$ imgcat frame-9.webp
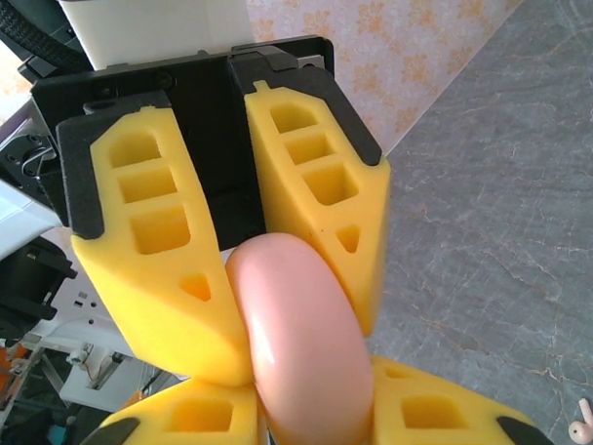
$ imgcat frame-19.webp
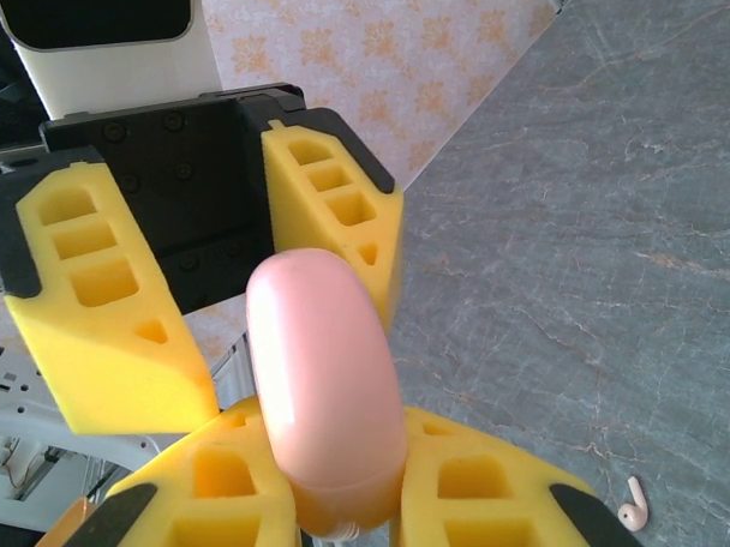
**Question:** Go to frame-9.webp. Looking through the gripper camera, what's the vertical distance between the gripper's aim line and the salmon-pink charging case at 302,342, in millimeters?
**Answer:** According to the wrist camera, the salmon-pink charging case at 302,342 sits relative to the claw's center line at 28 millimeters up.

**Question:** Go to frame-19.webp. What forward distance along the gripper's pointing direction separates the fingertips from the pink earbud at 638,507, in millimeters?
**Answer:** The pink earbud at 638,507 lies ahead of the gripper tips, along the gripper axis, by 133 millimeters.

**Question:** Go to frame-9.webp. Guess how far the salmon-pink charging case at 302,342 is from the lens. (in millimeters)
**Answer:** Seen from the camera, the salmon-pink charging case at 302,342 lies at a depth of 63 millimeters.

